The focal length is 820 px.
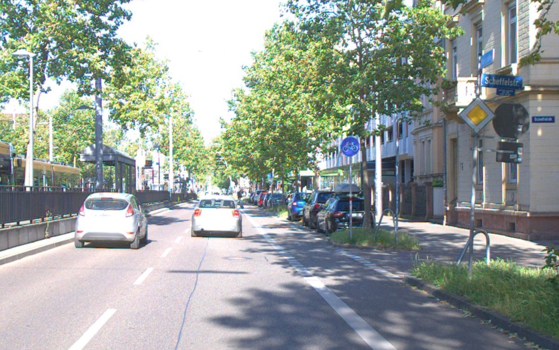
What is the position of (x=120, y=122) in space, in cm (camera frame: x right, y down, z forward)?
(-1131, -356, 5807)

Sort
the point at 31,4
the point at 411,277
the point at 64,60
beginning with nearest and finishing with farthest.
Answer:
the point at 411,277, the point at 31,4, the point at 64,60

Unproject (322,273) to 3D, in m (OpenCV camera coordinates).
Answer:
(0.82, 1.80, 15.83)

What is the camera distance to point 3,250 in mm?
17740

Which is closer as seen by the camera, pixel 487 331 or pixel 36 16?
pixel 487 331

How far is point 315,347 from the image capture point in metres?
8.33

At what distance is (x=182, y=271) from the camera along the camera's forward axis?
15.7 metres

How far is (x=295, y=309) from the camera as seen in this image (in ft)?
35.8

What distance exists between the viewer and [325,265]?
1765 centimetres

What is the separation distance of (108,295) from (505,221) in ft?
64.9

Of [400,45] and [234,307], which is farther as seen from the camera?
[400,45]

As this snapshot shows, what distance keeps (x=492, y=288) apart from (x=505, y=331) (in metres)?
1.81

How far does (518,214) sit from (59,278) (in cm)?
1807

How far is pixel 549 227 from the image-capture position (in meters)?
26.4

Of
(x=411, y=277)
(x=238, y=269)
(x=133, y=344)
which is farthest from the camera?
(x=238, y=269)

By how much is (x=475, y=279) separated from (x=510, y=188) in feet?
55.7

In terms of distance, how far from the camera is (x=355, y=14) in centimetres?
2411

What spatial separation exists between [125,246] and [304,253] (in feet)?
15.9

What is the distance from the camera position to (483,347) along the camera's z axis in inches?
337

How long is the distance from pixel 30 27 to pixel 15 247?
9626 mm

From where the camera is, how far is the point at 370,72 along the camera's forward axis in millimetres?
25499

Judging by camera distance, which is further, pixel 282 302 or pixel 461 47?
pixel 461 47

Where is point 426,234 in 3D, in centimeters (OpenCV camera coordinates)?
(504, 194, 2839)
